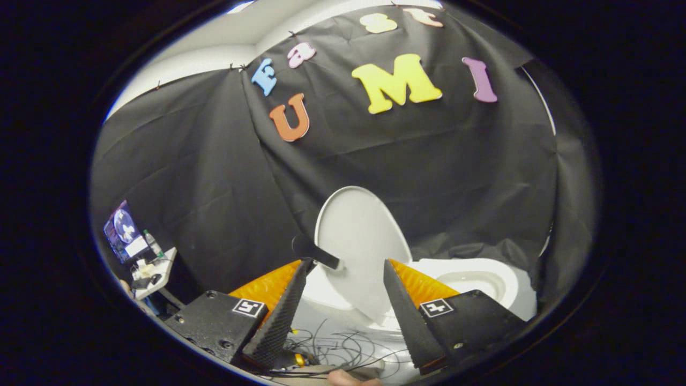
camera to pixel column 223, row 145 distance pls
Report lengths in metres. 0.850 m
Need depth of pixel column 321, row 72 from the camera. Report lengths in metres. 0.737 m
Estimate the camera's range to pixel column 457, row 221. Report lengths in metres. 0.913 m
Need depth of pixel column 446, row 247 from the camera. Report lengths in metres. 1.067 m
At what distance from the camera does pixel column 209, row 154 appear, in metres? 0.786 m
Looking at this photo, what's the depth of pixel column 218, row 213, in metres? 0.876 m
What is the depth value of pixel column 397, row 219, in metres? 1.100 m
